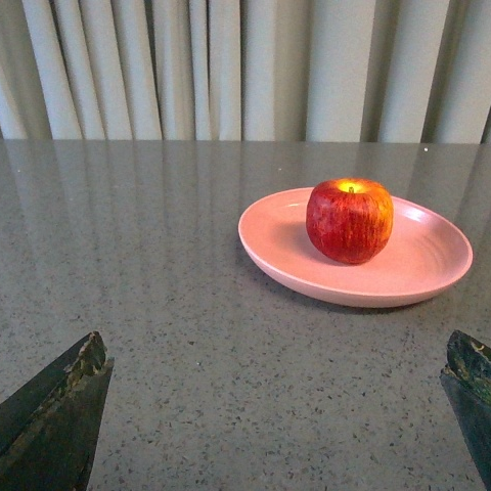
Query: How far must the fingertips go to be at the plate seen at (427, 256)?
A) 13.8 cm
B) 65.2 cm
C) 30.0 cm
Result: C
Query: How far does the apple seen at (349, 220) sit to either side of the jaws?
A) left: 8.1 cm
B) right: 8.1 cm
Result: B
Query: How far should I advance the hand so its fingertips are level with the apple seen at (349, 220)?
A) 20.5 cm
B) 30.5 cm
Result: A
